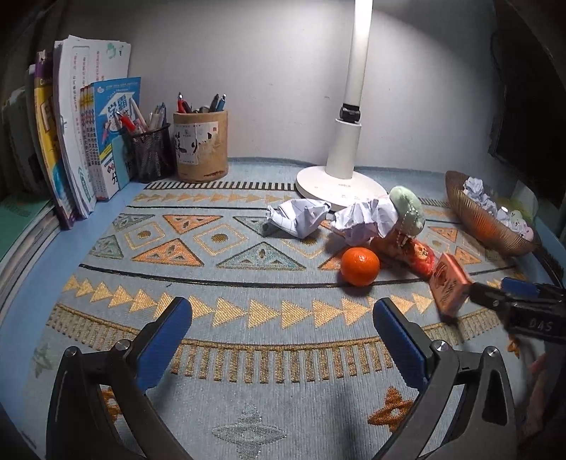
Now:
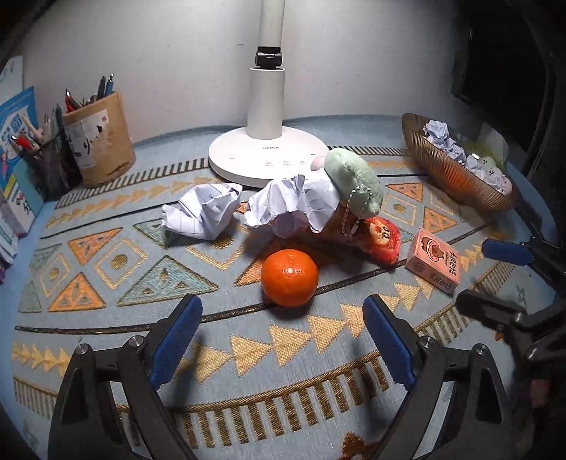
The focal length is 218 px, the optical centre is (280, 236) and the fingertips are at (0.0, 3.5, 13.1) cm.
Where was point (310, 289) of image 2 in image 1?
[374, 273]
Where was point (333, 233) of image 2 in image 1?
[389, 246]
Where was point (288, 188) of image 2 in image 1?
[365, 208]
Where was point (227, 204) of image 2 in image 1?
[320, 213]
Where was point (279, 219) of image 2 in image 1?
[356, 229]
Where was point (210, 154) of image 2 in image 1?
[298, 180]
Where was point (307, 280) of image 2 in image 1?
[373, 268]
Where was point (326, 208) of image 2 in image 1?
[389, 222]
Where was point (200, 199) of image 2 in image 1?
[296, 208]
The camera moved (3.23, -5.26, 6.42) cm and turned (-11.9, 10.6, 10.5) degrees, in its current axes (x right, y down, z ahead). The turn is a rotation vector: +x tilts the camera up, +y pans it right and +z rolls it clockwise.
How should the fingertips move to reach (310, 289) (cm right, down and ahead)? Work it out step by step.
In image 1: (374, 273)
Lens distortion: small
With the camera's turn undone = (374, 273) rotated by (11.9, -10.6, -10.5) degrees = (330, 214)
Shift in y = 214 - 289 = -75 px
Pixels from centre = 214 - 236 = -22 px
Depth = (focal length * move down - pixels from centre * move ahead) / shift = (218 * (-5.26) - (-22) * 6.42) / (-75) = (-1146.68 - (-141.24)) / (-75) = -1005.44 / (-75) = 13.4 cm
Right of the camera = (x - centre x) * depth / focal length = (310 - 280) * 13.4 / 218 = 1.8 cm
Down from the camera = (y - centre y) * depth / focal length = (289 - 236) * 13.4 / 218 = 3.3 cm
Offset = (right, down, depth) - fingertips = (1.8, 3.3, 13.4) - (0.0, 3.5, 13.1) = (1.8, -0.2, 0.3) cm
Would the fingertips close on that exact spot? yes
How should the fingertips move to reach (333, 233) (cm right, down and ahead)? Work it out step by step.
In image 1: (389, 246)
Lens distortion: small
With the camera's turn undone = (389, 246) rotated by (11.9, -10.6, -10.5) degrees = (340, 186)
Shift in y = 186 - 233 = -47 px
Pixels from centre = 186 - 236 = -50 px
Depth = (focal length * move down - pixels from centre * move ahead) / shift = (218 * (-5.26) - (-50) * 6.42) / (-47) = (-1146.68 - (-321)) / (-47) = -825.68 / (-47) = 17.6 cm
Right of the camera = (x - centre x) * depth / focal length = (333 - 280) * 17.6 / 218 = 4.3 cm
Down from the camera = (y - centre y) * depth / focal length = (233 - 236) * 17.6 / 218 = -0.2 cm
Offset = (right, down, depth) - fingertips = (4.3, -0.2, 17.6) - (0.0, 3.5, 13.1) = (4.3, -3.7, 4.5) cm
Would the fingertips close on that exact spot? no
